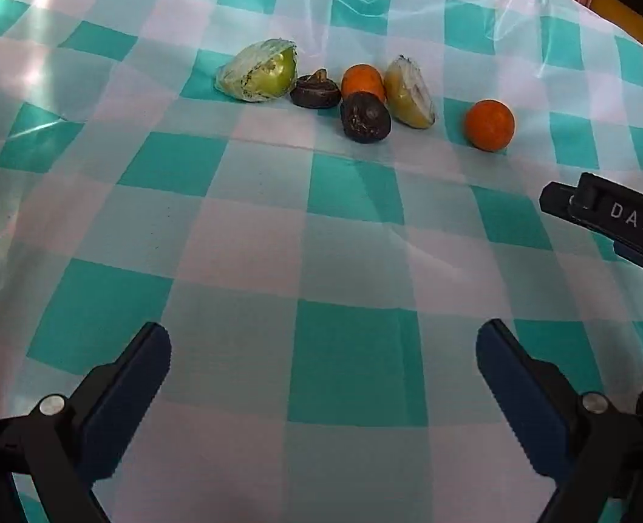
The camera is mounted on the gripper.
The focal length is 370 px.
1. What's the extra depth of point (161, 81) beyond point (470, 342)?
[A] 4 cm [B] 8 cm [C] 3 cm [D] 6 cm
[B] 8 cm
2. Which one is closer to the lens, point (119, 506) or point (586, 39), in this image?
[A] point (119, 506) [B] point (586, 39)
[A] point (119, 506)
3. For this image, determine the depth of point (424, 143).
[A] 28 cm [B] 14 cm
[A] 28 cm
4. Estimate the distance from the camera to point (278, 387).
[A] 29 cm [B] 14 cm
[B] 14 cm
5. Estimate, in the real 3D scene, the distance from point (119, 506) to point (161, 81).
[A] 28 cm [B] 14 cm [C] 7 cm [D] 57 cm
[A] 28 cm
6. What is the Euclidean distance between point (424, 143) and point (143, 301)?
[A] 35 cm [B] 10 cm [C] 23 cm [D] 15 cm
[C] 23 cm
7. camera to point (143, 301) distance pls
[A] 33 cm [B] 15 cm
[B] 15 cm
8. Checking: how far is point (586, 39) from point (470, 342)?
[A] 24 cm [B] 37 cm
[B] 37 cm
